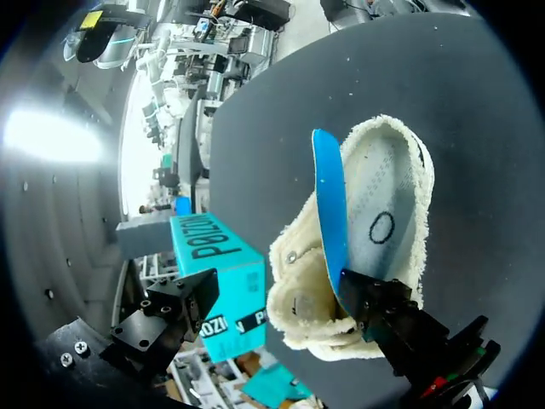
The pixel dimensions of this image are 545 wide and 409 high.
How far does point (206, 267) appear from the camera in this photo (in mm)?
284

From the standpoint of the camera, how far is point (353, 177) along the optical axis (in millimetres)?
134

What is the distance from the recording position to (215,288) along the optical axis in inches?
3.97

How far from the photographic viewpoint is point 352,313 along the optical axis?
8.0cm

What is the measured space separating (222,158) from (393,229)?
1.599ft

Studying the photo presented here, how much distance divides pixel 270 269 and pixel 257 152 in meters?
0.225

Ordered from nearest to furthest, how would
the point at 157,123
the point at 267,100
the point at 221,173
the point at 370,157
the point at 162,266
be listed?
the point at 370,157 < the point at 267,100 < the point at 221,173 < the point at 157,123 < the point at 162,266

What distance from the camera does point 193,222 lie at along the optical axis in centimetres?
51.1

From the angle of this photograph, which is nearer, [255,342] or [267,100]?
[267,100]

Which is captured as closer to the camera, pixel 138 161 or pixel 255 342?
pixel 255 342

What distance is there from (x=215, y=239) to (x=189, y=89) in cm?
379.9

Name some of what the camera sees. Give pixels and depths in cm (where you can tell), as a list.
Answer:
- cream canvas shoe (300,256): 13.0 cm
- blue foam insole (330,204)

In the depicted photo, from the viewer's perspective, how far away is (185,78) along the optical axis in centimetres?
254.1

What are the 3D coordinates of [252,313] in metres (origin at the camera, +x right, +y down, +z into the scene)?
(-0.055, 0.225, 0.342)

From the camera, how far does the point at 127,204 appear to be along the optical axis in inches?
148.61

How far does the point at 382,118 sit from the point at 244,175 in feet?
1.043

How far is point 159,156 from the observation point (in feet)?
13.001

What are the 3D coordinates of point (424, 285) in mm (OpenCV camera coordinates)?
(136, 70, 114)
